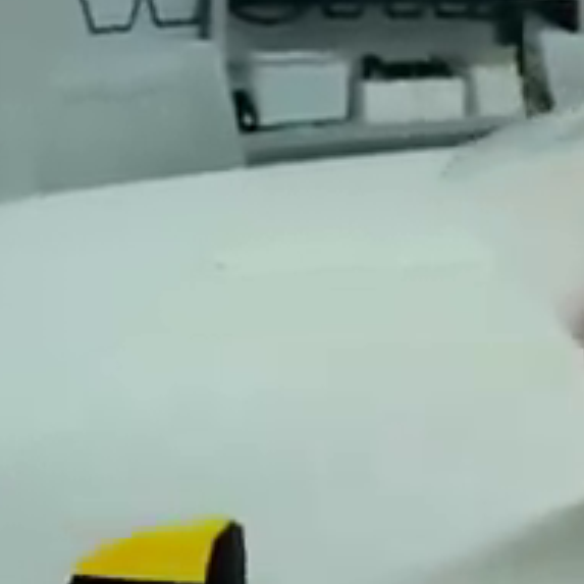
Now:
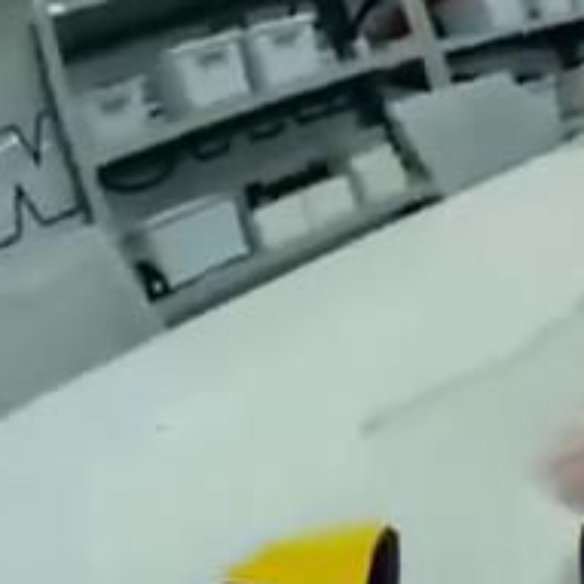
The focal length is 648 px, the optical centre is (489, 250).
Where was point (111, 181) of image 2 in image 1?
[237, 6]
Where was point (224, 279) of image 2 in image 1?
[316, 137]
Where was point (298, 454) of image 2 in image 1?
[359, 341]
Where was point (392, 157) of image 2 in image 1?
[515, 79]
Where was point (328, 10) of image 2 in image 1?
out of view
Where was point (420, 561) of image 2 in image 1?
[468, 504]
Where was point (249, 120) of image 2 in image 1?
out of view
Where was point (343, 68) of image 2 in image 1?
out of view
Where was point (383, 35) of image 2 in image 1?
out of view
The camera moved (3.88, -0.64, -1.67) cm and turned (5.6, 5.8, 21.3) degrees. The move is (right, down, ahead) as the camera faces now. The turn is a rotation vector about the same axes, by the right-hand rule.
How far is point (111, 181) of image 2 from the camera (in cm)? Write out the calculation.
In image 1: (237, 6)
Lens distortion: too large to triangulate
Depth by eye ≈ 252.8 cm
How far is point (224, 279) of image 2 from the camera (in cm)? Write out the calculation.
In image 1: (316, 137)
Lens distortion: too large to triangulate
Depth by eye ≈ 242.9 cm
